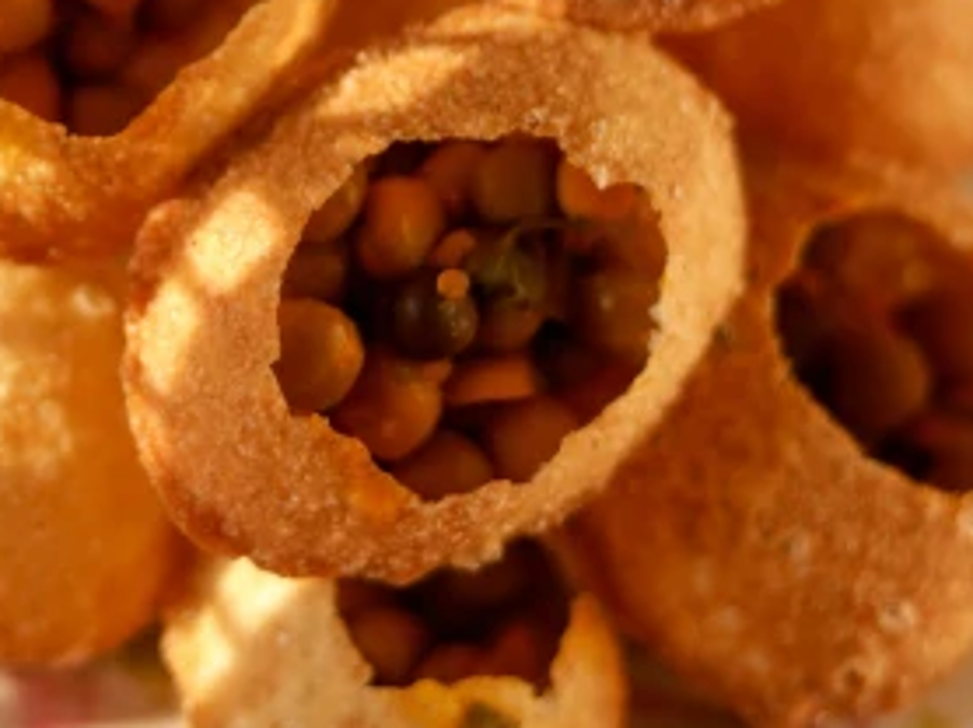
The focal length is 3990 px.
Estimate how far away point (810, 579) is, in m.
0.323
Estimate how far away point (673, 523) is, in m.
0.327
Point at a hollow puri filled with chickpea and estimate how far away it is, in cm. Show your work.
Location: (435, 295)
Endpoints: (162, 491), (708, 99)
Apparent size = √((708 - 162)² + (491 - 99)²) = 672 px
True size ≈ 5.2 cm
Distance = focal length × true size / apparent size = 3990 × 5.2 / 672 = 30.9 cm
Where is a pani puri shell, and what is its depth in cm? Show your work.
Location: (260, 225)
Endpoints: (162, 491), (680, 71)
Apparent size = √((680 - 162)² + (491 - 71)²) = 667 px
True size ≈ 5.2 cm
Distance = focal length × true size / apparent size = 3990 × 5.2 / 667 = 31.1 cm
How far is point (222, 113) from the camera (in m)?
0.314
